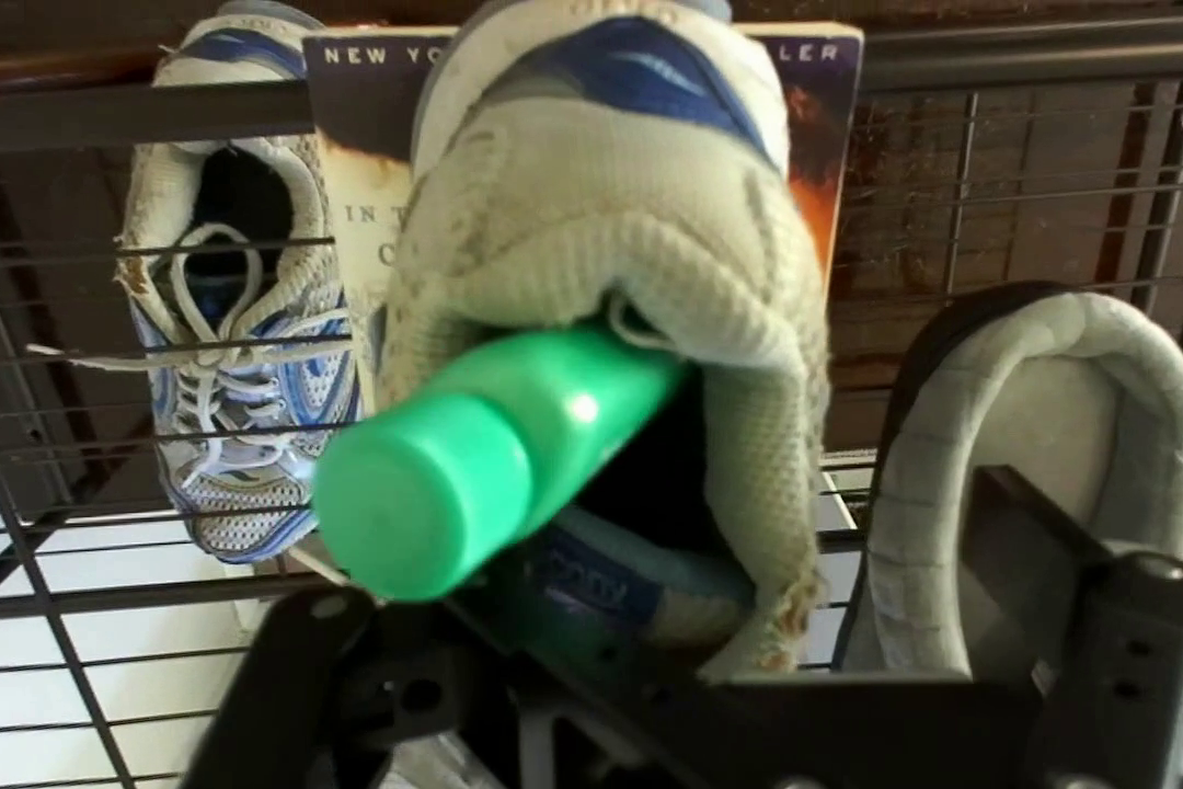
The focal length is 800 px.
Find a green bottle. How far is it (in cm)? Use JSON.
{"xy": [446, 494], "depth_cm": 9.0}
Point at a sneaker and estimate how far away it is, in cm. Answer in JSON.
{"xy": [227, 193], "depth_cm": 32.7}
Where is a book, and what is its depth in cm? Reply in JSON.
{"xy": [368, 61], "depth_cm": 18.6}
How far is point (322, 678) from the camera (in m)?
0.094
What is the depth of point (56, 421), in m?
0.580
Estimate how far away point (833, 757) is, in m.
0.083
